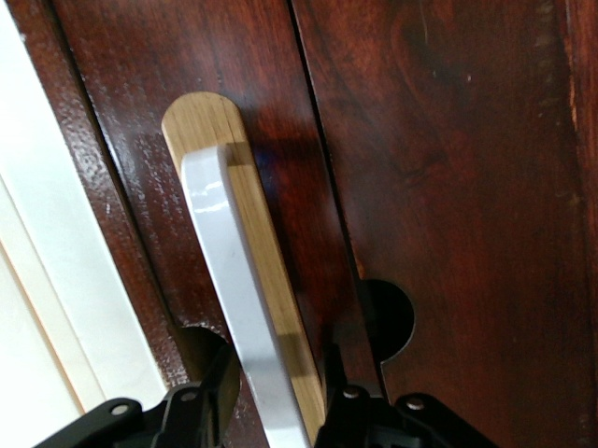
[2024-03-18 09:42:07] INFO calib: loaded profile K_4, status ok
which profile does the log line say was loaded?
K_4
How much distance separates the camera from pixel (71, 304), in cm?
15.3
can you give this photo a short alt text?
a black gripper reaches toward a white handle on a light wood strip, against dark wooden panels.
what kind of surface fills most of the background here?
dark reddish-brown wood panels
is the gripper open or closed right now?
it's open, with a gap between its two black fingers.
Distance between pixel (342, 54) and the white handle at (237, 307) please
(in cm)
9.7
